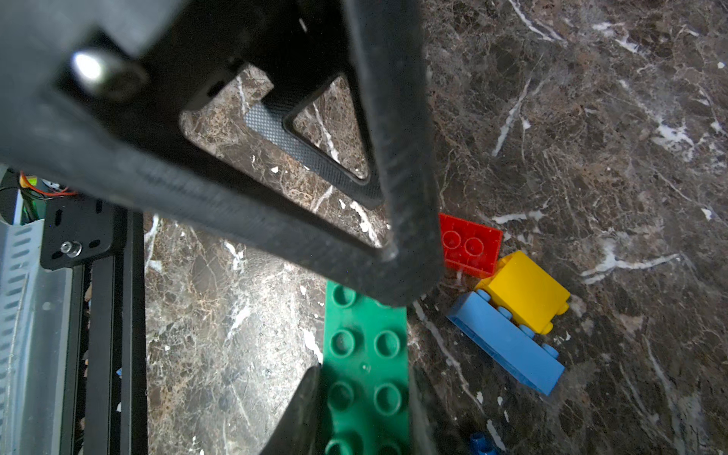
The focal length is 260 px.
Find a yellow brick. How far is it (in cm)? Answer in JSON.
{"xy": [521, 288], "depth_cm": 16.3}
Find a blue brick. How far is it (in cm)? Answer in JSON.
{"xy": [529, 361], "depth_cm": 15.2}
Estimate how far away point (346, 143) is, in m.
0.24
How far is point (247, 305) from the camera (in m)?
0.21
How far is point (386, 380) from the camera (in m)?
0.09
